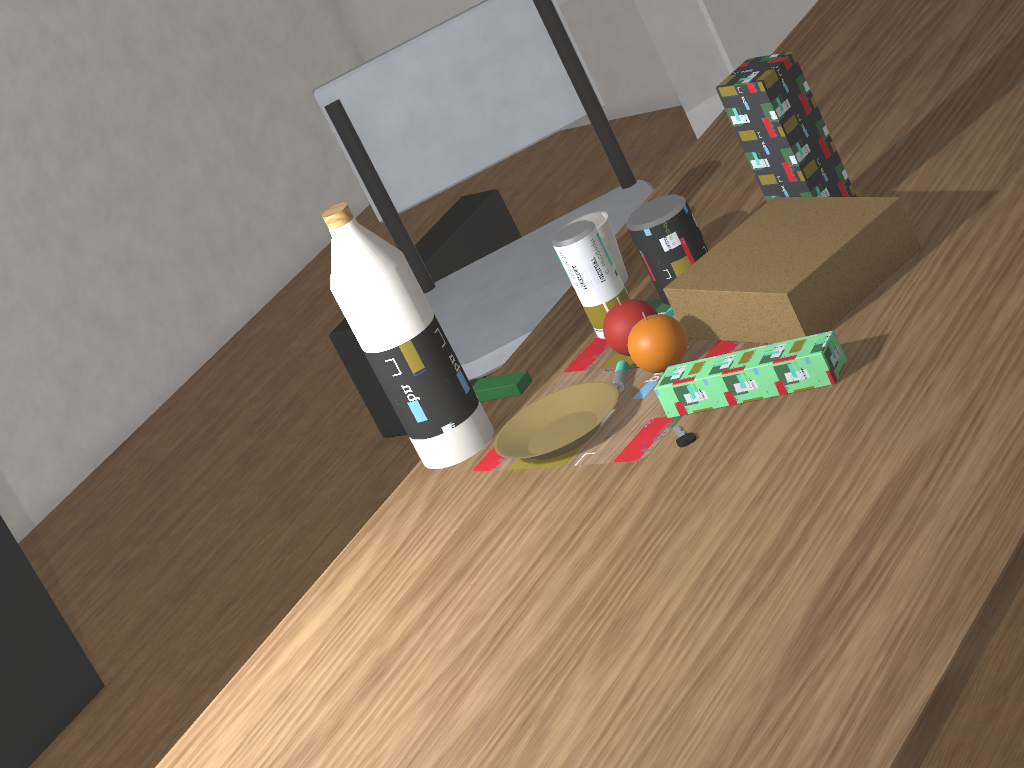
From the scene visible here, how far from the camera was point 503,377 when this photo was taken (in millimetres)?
3040

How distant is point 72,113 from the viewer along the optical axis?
581.6cm

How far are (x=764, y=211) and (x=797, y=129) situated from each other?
0.325ft

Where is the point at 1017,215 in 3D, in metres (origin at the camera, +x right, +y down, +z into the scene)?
(0.542, -0.181, 2.842)

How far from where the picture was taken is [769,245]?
2894mm

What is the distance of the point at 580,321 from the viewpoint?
312.6cm

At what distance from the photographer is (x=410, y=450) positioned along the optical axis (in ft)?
16.70

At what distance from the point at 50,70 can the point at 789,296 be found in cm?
333.5

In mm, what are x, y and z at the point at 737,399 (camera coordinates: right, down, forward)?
(233, 16, 2739)

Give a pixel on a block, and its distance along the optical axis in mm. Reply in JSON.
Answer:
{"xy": [502, 386], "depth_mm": 3019}

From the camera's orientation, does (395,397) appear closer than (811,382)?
No

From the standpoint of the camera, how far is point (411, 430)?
2925mm

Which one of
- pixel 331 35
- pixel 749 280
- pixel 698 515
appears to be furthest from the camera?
pixel 331 35

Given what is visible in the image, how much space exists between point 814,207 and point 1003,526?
0.71 m

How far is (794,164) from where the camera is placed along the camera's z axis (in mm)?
2969

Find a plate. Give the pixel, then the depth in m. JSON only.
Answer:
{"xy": [557, 422], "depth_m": 2.893}

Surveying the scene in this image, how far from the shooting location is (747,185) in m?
3.27

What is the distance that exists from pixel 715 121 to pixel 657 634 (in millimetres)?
1264

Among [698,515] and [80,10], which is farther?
[80,10]
